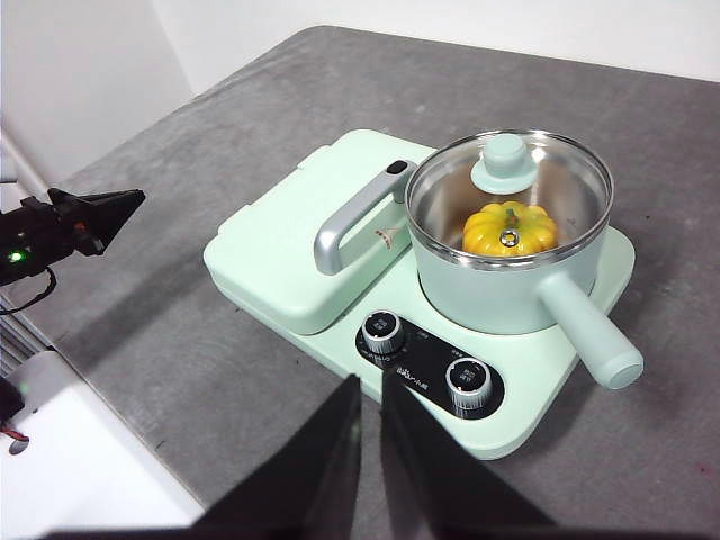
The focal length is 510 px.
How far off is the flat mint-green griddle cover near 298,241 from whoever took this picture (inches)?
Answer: I'd say 19.1 inches.
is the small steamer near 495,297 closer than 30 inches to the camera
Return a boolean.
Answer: true
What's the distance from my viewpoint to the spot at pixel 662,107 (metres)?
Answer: Looks like 0.655 metres.
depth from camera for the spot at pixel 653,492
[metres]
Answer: That's 0.365 metres.
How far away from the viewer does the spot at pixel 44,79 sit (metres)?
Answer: Estimated at 1.271 metres.
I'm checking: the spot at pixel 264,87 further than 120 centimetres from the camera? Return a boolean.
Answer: false
